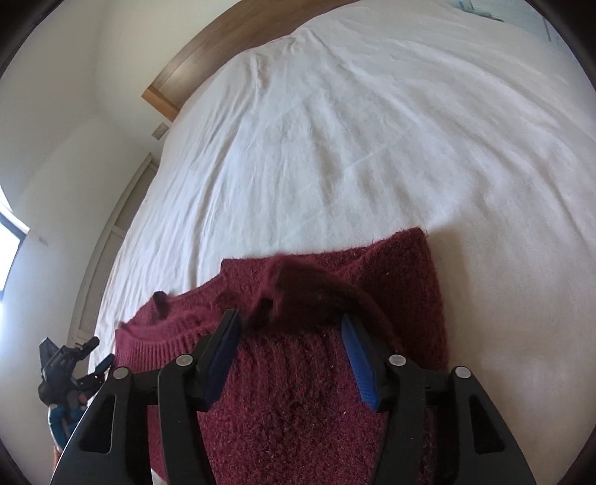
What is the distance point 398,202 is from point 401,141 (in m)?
0.081

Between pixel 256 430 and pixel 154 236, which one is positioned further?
pixel 154 236

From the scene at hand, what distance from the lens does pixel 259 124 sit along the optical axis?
16.80 inches

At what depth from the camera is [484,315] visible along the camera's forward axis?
96mm

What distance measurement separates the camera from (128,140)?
142.8cm

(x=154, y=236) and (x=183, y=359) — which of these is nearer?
(x=183, y=359)

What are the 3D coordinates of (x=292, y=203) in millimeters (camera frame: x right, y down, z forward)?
(-2, -55, 236)

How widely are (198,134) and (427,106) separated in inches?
31.33

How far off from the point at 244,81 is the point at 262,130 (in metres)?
0.522

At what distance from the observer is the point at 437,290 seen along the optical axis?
0.105 m

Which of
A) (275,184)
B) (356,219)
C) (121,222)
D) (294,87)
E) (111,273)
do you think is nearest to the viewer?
(356,219)

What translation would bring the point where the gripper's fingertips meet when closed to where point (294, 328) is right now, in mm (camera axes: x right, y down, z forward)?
(-1, 6, 1)

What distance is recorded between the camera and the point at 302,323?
12.6cm

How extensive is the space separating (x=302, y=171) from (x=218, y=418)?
0.259m

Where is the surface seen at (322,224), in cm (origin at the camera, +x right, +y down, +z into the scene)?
(2.4, -2.7, 20.1)

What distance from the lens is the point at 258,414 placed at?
0.399 ft

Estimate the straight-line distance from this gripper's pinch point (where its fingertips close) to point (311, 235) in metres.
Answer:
0.091

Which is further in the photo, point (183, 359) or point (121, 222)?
point (121, 222)

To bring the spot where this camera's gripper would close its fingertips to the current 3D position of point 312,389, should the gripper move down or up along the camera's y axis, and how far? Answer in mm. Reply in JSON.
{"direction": "down", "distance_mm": 40}

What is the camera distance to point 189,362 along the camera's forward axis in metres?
0.068

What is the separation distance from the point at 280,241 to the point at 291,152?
0.463 ft

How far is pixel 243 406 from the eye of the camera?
5.12 inches

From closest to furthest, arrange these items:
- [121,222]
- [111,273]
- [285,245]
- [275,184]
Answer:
[285,245] → [275,184] → [111,273] → [121,222]

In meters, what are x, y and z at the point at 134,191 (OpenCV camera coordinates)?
(-1.287, -0.516, 1.470)

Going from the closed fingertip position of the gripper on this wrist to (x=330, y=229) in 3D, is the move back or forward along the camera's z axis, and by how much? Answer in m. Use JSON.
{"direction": "forward", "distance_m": 0.064}

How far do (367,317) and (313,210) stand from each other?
0.132 meters

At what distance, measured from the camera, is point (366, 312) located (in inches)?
4.15
